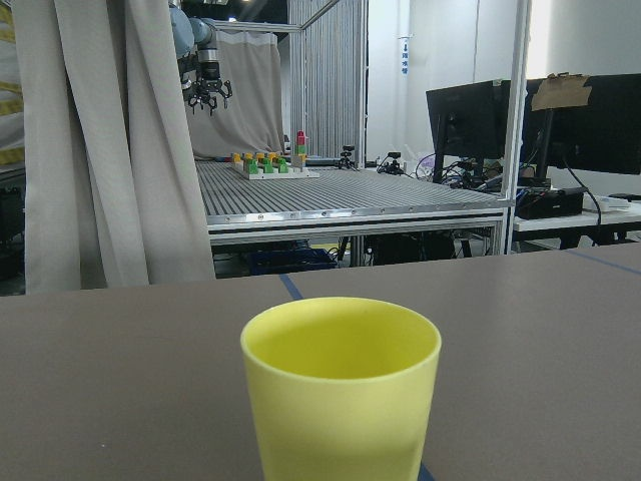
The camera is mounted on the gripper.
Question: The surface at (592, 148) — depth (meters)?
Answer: roughly 1.602 meters

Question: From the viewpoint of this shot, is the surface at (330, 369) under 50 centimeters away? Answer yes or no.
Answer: yes

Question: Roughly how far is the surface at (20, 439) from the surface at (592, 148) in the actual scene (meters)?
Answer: roughly 1.793 meters

